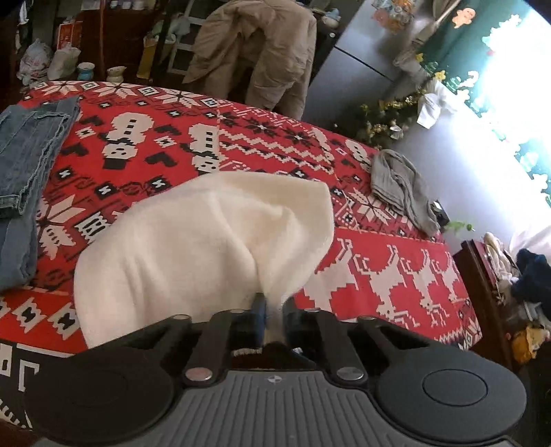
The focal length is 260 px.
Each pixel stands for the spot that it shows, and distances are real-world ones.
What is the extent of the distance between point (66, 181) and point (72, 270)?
12.1cm

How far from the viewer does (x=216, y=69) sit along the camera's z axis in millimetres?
933

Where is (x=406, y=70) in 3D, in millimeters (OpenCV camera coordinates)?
(778, -1014, 1135)

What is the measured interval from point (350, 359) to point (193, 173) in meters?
0.310

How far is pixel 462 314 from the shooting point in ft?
1.341

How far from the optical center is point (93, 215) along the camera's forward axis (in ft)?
0.731

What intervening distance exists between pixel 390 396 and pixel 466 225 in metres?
1.253

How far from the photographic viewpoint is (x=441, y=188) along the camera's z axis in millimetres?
1147

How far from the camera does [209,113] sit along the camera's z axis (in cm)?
42.1

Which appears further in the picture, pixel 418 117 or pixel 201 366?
pixel 418 117

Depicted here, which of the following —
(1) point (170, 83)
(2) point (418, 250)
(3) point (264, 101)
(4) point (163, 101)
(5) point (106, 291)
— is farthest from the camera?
(1) point (170, 83)

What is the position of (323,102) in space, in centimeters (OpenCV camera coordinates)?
(31.2, -90.9, 150.1)

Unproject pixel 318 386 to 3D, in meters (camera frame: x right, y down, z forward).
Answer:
(0.010, 0.036, 0.056)

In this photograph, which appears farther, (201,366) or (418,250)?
(418,250)

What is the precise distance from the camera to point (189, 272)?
15.1 cm

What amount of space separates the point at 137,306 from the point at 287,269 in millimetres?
95

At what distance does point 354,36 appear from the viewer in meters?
1.105

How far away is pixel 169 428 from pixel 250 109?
1.814 feet

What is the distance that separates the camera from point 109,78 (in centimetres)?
111.8

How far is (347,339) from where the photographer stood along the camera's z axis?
77mm

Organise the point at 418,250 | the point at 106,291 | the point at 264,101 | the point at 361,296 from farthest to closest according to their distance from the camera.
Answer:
the point at 264,101, the point at 418,250, the point at 361,296, the point at 106,291

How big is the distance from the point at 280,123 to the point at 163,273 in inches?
17.95

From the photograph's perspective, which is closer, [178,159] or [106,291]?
[106,291]
